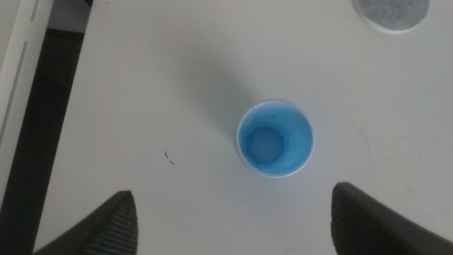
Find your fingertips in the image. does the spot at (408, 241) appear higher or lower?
lower
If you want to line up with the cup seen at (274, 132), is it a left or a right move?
right
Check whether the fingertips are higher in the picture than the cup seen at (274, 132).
no
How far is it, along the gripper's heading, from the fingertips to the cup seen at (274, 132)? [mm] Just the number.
230
